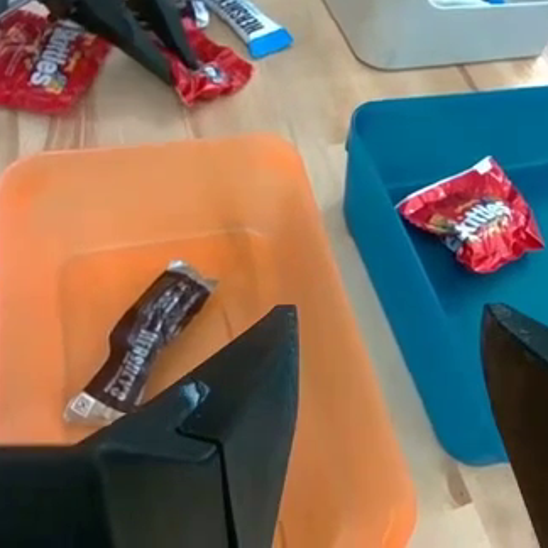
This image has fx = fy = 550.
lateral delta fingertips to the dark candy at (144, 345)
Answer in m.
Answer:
left 0.102 m
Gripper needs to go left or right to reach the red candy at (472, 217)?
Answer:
right
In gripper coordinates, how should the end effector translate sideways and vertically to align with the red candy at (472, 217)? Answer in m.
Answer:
right 0.057 m and down 0.044 m
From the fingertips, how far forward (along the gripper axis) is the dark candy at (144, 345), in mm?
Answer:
roughly 111 mm
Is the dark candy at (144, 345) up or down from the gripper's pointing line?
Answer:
down
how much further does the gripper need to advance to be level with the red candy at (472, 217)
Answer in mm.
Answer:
roughly 209 mm
